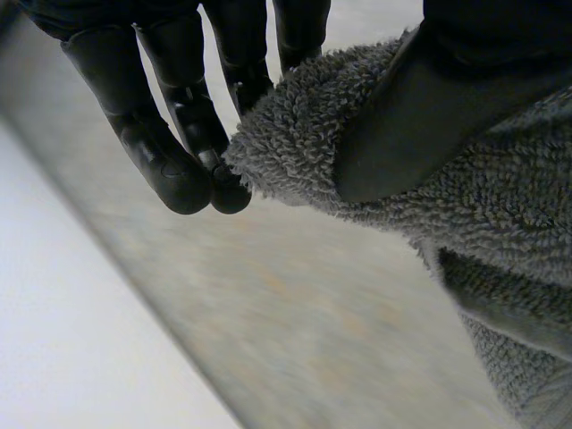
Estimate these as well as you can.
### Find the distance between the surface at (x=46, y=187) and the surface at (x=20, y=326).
Estimated: 48.0 cm.

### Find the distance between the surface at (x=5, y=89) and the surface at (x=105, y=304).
Estimated: 86.6 cm.

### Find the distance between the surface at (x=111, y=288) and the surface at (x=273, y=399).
Estimated: 38.3 cm.

